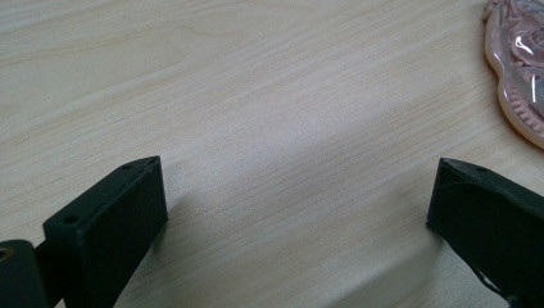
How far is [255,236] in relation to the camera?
9.5cm

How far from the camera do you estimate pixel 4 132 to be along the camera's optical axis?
0.376ft

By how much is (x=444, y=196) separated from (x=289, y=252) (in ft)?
0.164

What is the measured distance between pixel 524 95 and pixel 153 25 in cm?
17.0

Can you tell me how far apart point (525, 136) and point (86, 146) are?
0.173m

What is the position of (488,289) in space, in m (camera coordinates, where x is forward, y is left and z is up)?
(0.087, -0.068, -0.042)

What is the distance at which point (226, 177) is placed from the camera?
105 millimetres

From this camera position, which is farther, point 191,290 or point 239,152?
point 239,152

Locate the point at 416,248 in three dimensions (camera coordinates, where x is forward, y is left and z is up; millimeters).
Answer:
(93, -48, -31)

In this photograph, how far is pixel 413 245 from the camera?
3.66 inches

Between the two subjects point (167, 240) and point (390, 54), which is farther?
point (390, 54)

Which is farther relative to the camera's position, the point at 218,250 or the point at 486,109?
the point at 486,109

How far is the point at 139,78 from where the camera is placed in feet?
0.416

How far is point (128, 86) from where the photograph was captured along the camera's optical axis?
125 mm

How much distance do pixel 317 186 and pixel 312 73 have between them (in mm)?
54

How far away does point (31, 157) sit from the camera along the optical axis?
0.359ft

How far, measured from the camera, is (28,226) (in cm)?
9.7

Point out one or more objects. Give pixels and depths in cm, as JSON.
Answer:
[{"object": "pink packet", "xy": [520, 77], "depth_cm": 11.2}]
